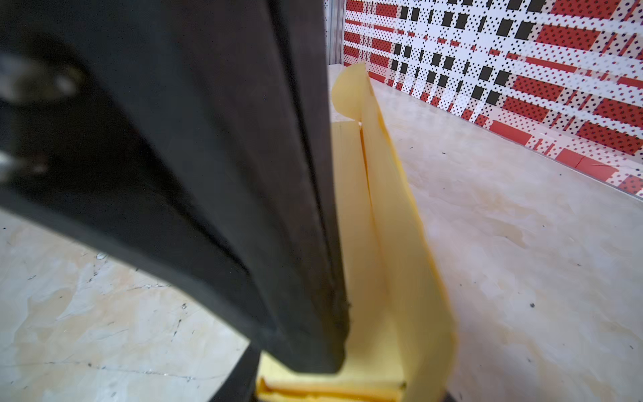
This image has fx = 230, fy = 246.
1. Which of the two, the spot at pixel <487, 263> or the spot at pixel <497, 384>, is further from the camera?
the spot at pixel <487, 263>
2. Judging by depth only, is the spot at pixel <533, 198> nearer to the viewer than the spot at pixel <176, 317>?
no
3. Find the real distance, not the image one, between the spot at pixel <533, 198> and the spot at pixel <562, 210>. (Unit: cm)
2.8 centimeters
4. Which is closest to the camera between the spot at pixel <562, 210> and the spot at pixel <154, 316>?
the spot at pixel <154, 316>
